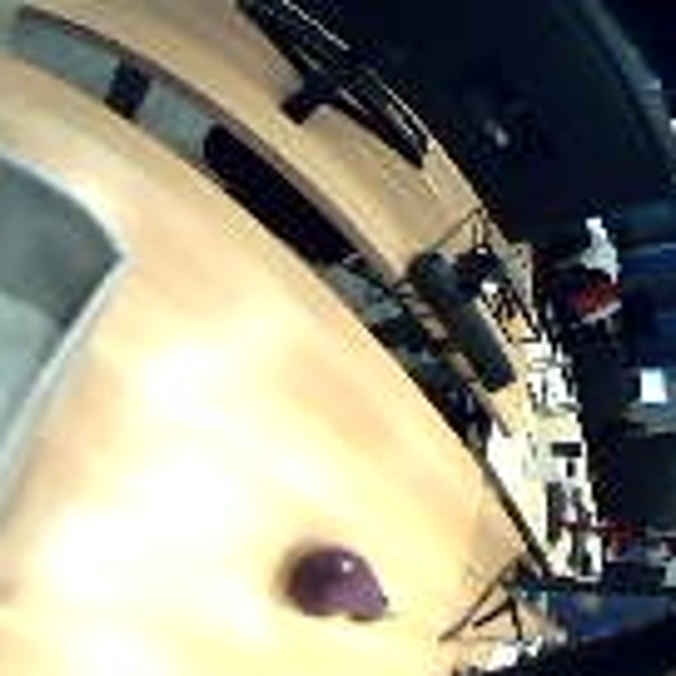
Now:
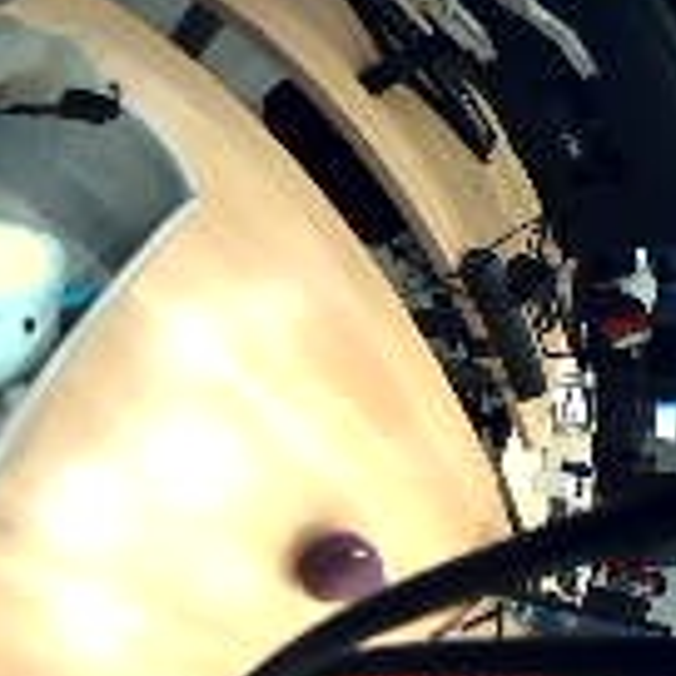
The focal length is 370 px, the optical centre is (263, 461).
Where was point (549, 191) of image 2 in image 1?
[484, 182]
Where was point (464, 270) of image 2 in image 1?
[413, 276]
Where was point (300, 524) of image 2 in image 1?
[290, 546]
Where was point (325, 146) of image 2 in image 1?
[267, 179]
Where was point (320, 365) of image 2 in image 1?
[285, 389]
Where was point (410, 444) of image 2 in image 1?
[388, 452]
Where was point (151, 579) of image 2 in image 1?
[148, 616]
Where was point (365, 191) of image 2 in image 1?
[311, 215]
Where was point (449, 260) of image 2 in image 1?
[397, 269]
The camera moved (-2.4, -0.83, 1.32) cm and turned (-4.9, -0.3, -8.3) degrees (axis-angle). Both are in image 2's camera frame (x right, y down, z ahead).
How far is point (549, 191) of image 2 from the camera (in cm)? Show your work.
Same point in image 1: (484, 182)
Lens distortion: too large to triangulate
Depth ≈ 39.1 cm
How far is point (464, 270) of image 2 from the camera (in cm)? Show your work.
Same point in image 1: (413, 276)
Lens distortion: too large to triangulate
Depth ≈ 46.5 cm
